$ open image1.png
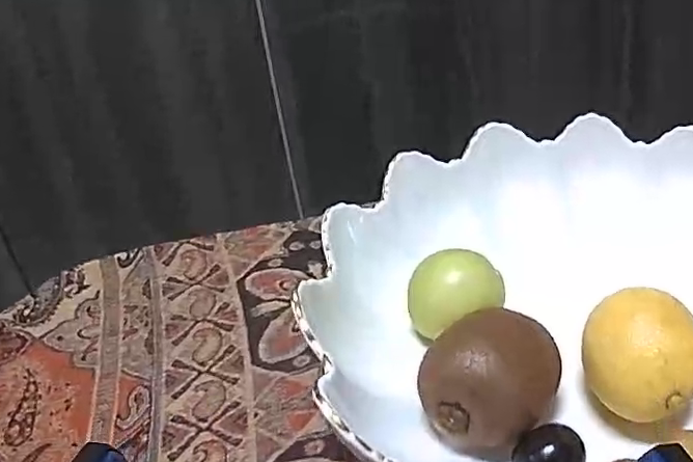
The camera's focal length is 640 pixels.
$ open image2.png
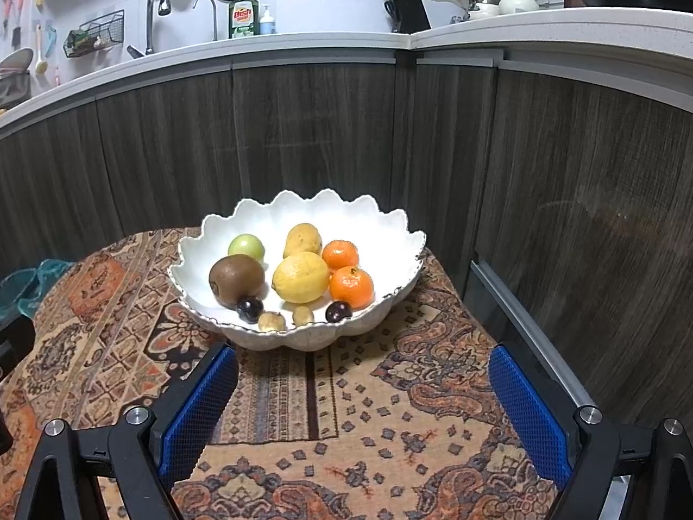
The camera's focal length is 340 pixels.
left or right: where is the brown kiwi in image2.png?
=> left
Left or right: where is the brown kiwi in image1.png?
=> right
